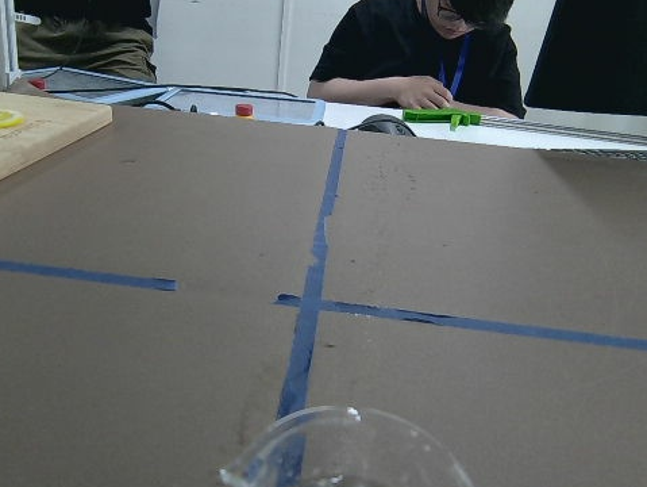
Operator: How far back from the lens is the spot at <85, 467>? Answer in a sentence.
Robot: That's 208 mm.
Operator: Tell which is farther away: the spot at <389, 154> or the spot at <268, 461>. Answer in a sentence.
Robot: The spot at <389, 154> is the farther one.
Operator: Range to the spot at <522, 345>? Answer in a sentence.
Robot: The depth is 312 mm.
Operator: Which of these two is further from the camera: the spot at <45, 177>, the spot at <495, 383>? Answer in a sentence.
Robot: The farther one is the spot at <45, 177>.
